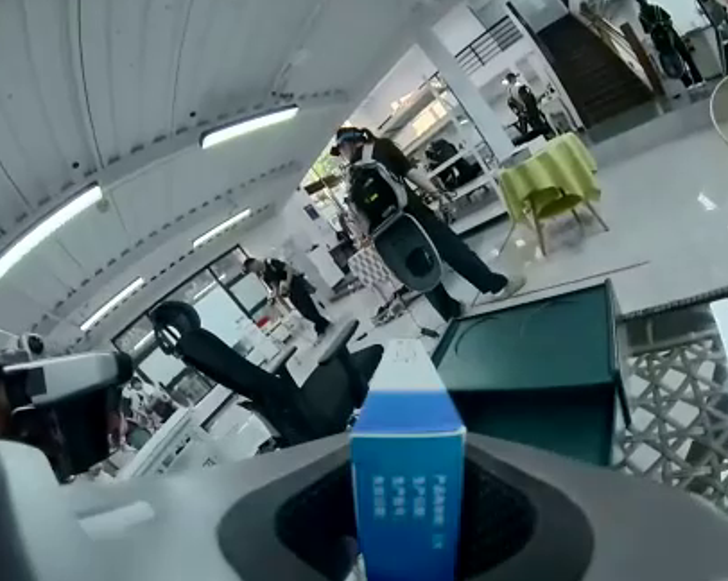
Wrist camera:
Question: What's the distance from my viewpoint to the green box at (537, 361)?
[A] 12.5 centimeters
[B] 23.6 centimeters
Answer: [B] 23.6 centimeters

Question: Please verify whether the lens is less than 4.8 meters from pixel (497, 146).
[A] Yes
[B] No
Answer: [A] Yes

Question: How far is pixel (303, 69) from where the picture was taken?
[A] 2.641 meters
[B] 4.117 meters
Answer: [A] 2.641 meters

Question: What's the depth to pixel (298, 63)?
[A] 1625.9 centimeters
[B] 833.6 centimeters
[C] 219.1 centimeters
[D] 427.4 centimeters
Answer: [C] 219.1 centimeters

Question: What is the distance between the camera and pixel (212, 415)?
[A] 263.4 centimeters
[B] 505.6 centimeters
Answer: [B] 505.6 centimeters

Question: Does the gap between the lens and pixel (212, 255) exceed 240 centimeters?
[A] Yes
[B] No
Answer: [A] Yes

